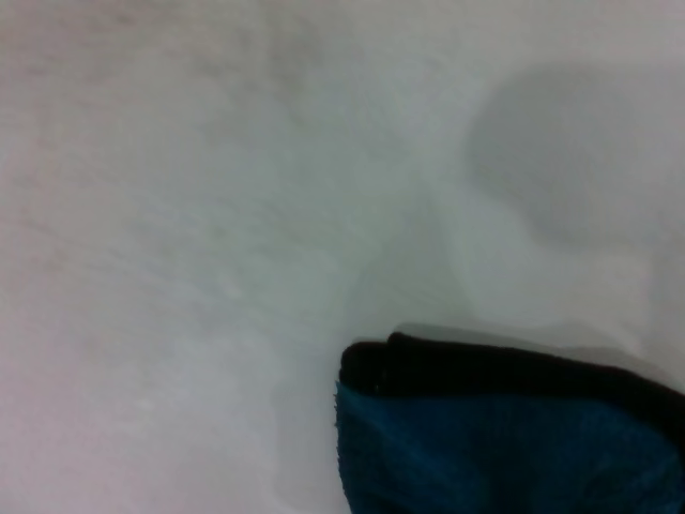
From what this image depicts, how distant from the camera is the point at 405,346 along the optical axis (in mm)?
194

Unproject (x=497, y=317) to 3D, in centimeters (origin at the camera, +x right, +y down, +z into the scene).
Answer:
(4.5, 1.8, 19.6)

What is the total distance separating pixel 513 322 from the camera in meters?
0.197

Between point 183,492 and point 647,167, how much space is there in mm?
170

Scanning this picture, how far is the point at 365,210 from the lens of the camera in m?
0.193

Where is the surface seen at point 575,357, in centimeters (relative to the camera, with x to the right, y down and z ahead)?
(6.8, 3.0, 19.7)

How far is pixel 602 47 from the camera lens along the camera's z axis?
0.655 feet

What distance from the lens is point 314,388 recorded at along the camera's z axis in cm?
19.3

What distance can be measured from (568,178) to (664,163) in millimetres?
30

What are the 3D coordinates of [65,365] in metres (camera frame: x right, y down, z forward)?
(-0.082, 0.031, 0.189)

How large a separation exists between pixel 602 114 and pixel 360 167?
76 millimetres

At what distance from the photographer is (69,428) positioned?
7.42 inches

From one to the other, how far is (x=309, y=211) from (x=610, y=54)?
4.12 inches

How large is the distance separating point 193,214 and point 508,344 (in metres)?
0.102

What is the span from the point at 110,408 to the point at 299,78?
0.364 ft

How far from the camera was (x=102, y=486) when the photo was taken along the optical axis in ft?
0.619

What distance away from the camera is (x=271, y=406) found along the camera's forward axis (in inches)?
7.56

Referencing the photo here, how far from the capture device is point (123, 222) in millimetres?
189
